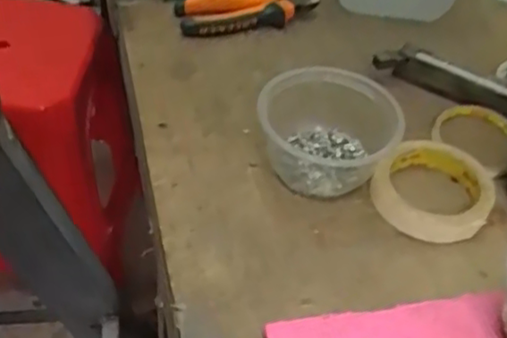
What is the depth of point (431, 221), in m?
0.548
